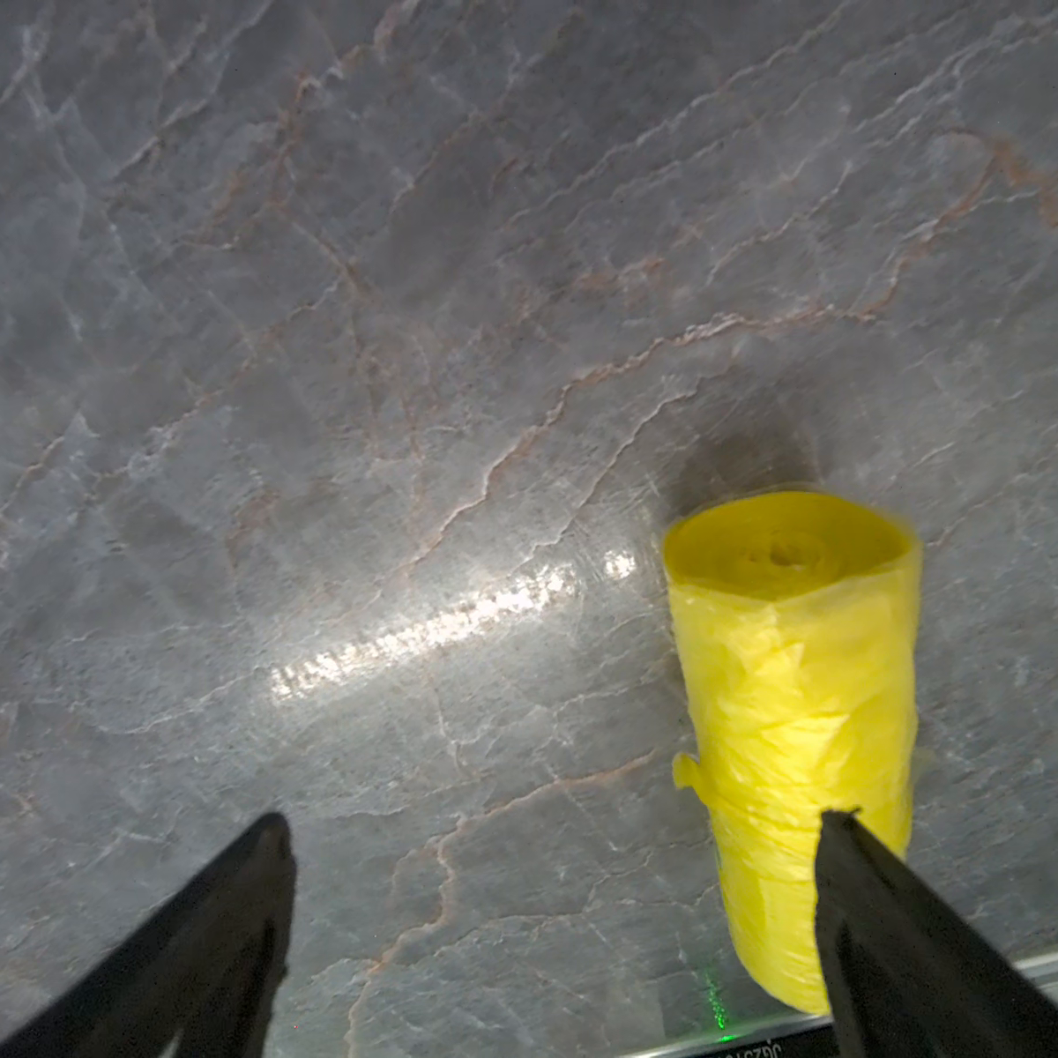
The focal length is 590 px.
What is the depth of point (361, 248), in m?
0.128
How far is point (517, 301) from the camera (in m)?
0.132
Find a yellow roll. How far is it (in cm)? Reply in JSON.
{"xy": [794, 570], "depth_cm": 11.5}
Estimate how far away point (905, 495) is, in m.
0.152
